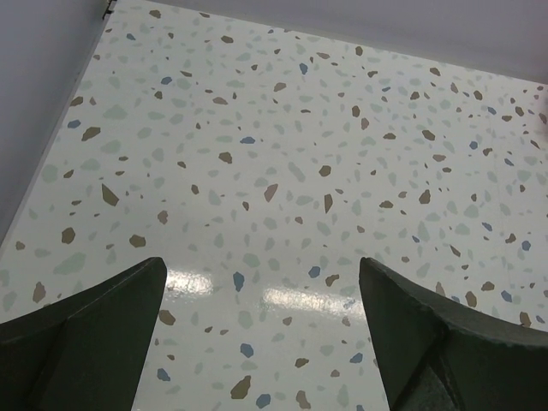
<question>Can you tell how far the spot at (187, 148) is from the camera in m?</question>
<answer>0.428 m, roughly.</answer>
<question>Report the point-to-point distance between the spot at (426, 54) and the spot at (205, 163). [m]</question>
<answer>I get 0.410 m.</answer>
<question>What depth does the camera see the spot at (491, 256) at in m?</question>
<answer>I'd say 0.430 m.</answer>
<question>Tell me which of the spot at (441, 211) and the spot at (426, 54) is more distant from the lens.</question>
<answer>The spot at (426, 54), it's more distant.</answer>
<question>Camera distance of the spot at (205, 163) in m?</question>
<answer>It's roughly 0.424 m from the lens.</answer>
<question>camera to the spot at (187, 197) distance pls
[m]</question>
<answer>Roughly 0.405 m.</answer>
